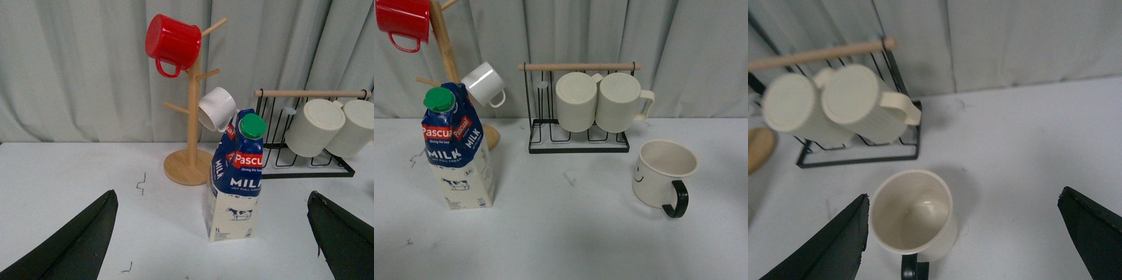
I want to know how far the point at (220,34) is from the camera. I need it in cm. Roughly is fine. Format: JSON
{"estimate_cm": 45}
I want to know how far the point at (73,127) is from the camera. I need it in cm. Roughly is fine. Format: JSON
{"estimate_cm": 59}
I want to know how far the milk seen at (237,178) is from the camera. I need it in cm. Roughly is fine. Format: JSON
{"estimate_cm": 29}
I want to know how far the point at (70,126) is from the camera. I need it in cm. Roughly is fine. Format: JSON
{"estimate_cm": 58}
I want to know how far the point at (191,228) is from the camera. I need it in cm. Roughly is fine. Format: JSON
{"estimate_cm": 40}
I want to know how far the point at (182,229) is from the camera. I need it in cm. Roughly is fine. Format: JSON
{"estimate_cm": 39}
